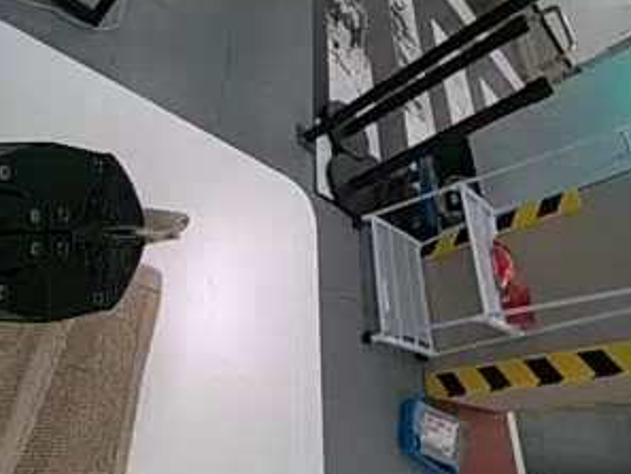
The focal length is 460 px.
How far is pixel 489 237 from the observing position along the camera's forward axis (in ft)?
6.033

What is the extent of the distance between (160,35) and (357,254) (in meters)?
1.138

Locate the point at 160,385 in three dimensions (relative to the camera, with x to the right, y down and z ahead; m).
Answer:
(-0.096, 0.092, 0.281)

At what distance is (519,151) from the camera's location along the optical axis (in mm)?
2202

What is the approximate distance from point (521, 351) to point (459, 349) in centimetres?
23.8

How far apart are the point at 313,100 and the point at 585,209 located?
4.023ft

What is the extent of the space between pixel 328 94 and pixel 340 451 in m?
1.580

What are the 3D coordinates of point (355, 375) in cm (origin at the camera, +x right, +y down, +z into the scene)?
(14.8, 51.2, 172.0)

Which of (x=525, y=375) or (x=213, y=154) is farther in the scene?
(x=525, y=375)

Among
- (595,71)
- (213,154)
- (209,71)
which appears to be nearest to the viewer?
(213,154)

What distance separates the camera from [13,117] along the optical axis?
26.7 centimetres

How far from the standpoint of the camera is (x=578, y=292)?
175.3 cm

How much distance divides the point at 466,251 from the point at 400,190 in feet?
1.579

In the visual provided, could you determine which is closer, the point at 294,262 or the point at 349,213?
the point at 294,262

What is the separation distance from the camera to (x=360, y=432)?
1.638 meters

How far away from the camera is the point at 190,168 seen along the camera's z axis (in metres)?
0.357

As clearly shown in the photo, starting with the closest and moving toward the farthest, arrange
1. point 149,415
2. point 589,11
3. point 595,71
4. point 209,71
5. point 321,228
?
point 149,415 → point 209,71 → point 321,228 → point 595,71 → point 589,11

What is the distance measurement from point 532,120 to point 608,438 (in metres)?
3.051

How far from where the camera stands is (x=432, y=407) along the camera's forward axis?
2040 mm

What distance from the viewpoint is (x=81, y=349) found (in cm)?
24.0

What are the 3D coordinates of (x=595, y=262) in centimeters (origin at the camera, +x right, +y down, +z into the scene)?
(104.4, 9.5, 174.6)

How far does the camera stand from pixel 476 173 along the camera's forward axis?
2320 mm

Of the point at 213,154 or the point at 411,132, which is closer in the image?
the point at 213,154
